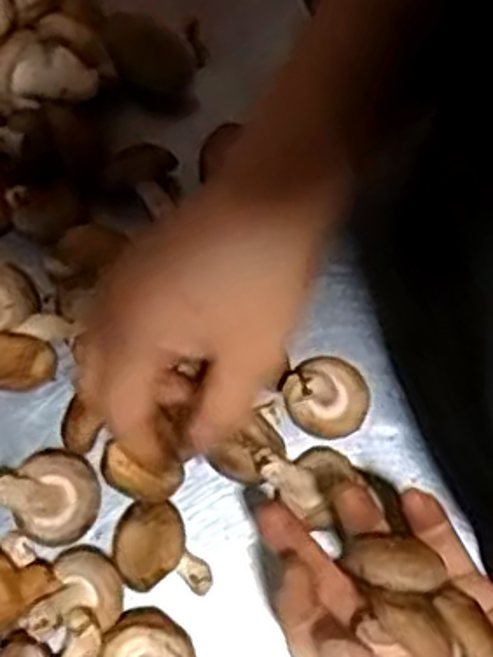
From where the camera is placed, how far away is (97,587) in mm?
440

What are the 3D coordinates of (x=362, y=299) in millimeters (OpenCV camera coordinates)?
(57, -14, 488)

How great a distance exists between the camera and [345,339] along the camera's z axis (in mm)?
485

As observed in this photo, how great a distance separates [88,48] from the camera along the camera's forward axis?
49.4 centimetres

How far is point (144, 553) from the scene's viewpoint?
1.449 ft

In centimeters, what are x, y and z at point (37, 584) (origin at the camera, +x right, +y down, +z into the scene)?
(-9.1, 11.1, 44.1)

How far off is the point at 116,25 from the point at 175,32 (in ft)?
0.10

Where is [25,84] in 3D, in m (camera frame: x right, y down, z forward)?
(-0.105, -0.116, 0.477)

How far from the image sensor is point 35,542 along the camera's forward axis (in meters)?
0.46

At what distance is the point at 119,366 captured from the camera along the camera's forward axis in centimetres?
36.3

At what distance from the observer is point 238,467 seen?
45.3cm

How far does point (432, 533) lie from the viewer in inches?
15.51

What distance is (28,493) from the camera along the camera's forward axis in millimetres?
436
